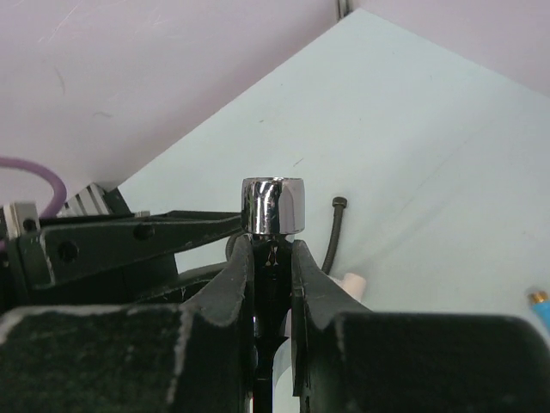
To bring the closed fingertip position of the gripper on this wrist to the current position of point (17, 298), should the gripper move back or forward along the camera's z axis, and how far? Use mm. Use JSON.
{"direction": "back", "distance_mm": 25}

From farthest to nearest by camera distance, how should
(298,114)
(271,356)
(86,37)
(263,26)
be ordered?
(263,26) → (298,114) → (86,37) → (271,356)

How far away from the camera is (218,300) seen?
0.082m

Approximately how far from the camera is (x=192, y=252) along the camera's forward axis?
59.5cm

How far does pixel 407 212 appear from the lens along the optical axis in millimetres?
533

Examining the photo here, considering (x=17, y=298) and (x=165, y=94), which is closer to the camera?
(x=17, y=298)

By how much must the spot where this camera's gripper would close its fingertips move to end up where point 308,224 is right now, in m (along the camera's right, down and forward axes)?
(0.052, 0.009, 0.416)

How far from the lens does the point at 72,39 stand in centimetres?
54.9

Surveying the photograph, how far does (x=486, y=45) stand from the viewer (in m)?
0.593

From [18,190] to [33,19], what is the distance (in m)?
0.325

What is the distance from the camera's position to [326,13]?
81.2 centimetres

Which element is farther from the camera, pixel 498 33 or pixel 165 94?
pixel 165 94

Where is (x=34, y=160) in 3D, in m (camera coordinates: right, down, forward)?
(-0.467, -0.092, 0.636)

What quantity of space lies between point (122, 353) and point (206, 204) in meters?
0.617

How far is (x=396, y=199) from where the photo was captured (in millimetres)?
548

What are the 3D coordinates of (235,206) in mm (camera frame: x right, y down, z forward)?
(-79, -5, 618)

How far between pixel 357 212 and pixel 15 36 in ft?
1.954

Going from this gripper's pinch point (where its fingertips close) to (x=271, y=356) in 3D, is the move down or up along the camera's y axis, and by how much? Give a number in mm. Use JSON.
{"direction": "down", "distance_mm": 31}

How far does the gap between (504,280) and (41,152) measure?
80.8 cm

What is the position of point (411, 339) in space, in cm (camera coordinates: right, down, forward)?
(1.3, 1.3, 3.3)

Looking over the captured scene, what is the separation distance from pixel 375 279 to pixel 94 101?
59.6 centimetres

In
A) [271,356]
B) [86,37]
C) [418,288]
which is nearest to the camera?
[271,356]

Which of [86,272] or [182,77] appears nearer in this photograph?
[86,272]

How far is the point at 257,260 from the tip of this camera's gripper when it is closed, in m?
0.025

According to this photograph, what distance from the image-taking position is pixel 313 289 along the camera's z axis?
0.295 ft

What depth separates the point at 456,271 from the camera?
474 millimetres

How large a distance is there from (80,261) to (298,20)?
0.803 meters
